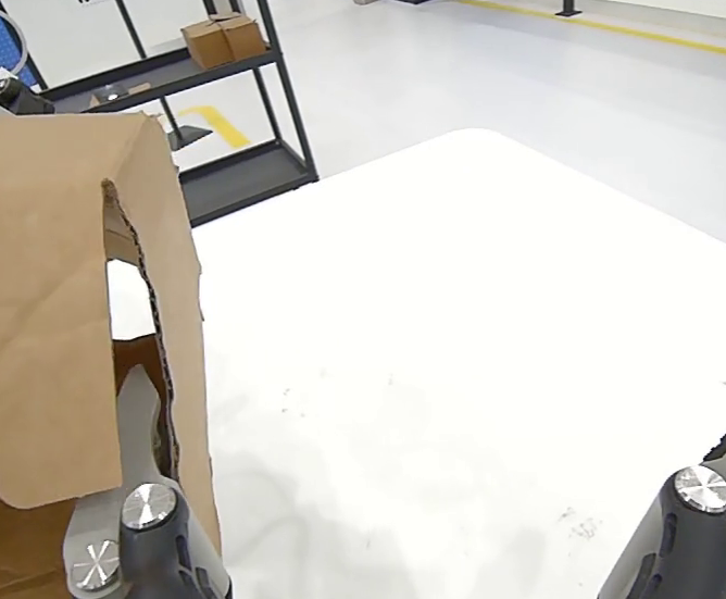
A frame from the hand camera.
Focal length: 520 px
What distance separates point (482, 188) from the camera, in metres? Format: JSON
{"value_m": 0.652}
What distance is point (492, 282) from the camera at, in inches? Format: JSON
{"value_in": 20.1}
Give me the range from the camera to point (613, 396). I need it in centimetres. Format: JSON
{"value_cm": 37.1}
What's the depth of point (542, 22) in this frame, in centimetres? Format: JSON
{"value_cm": 347.9}
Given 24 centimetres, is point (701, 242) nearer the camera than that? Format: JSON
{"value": false}
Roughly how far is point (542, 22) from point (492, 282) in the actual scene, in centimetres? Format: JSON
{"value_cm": 363.9}
